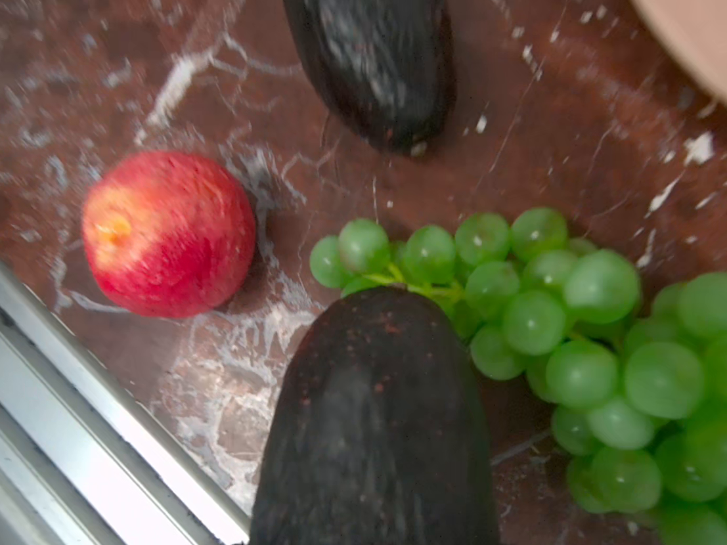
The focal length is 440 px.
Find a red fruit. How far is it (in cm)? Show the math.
Pixel: (169, 220)
Opposite edges: (168, 152), (168, 316)
Size in pixels = 316 - 152 = 164 px
Physical size ≈ 5.4 cm
Depth = focal length · physical size / size in pixels = 440 · 5.4 / 164 = 14.5 cm
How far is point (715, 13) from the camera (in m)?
0.15
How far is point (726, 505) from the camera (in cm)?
13.2
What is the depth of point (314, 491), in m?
0.09
